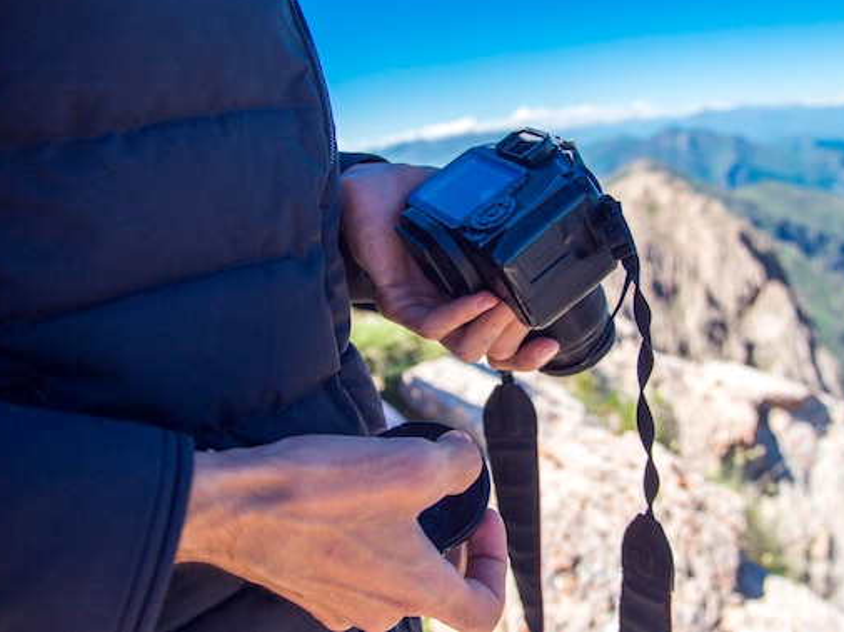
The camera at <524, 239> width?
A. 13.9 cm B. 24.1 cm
A
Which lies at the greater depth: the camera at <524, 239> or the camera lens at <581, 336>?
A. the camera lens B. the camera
A
